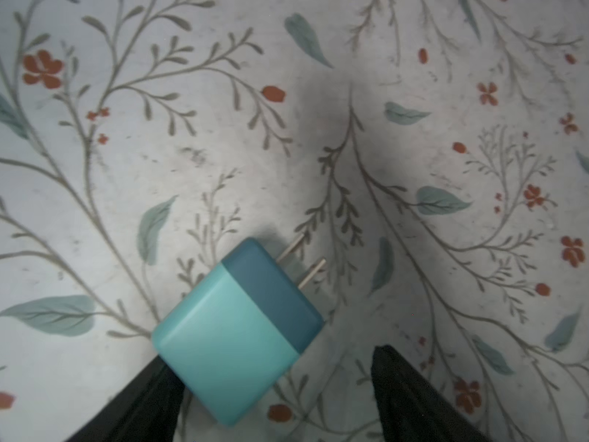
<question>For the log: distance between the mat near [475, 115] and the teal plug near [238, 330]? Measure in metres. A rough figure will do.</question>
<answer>0.16m.</answer>
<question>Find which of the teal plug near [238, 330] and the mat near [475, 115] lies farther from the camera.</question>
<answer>The mat.</answer>
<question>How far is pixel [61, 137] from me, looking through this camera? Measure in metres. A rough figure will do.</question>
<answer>0.10m.</answer>
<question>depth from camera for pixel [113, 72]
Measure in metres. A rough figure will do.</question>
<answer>0.10m.</answer>
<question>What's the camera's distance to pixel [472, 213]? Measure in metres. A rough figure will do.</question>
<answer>0.13m.</answer>
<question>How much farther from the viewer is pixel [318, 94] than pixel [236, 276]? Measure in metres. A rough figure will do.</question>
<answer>0.04m.</answer>
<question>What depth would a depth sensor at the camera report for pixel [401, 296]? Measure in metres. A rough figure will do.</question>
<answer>0.12m.</answer>
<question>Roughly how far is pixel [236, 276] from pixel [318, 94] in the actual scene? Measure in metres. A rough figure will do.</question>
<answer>0.09m.</answer>
